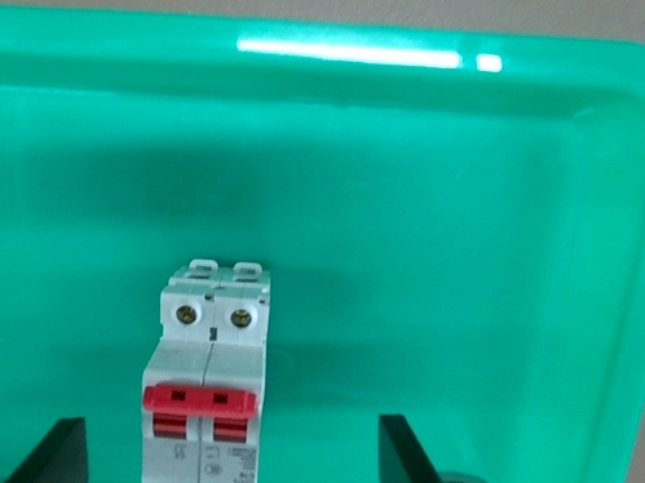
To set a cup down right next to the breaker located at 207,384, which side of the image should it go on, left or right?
Left

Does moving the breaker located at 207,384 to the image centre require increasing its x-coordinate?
Yes

